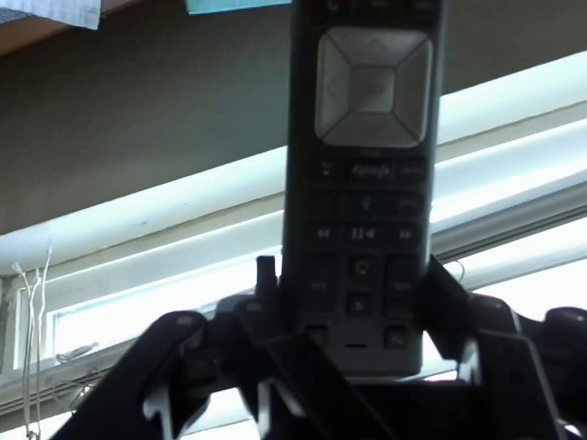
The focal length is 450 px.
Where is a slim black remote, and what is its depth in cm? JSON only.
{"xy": [367, 41], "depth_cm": 12.7}
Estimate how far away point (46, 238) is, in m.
0.419
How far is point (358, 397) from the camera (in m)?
0.080
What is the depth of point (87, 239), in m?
0.435
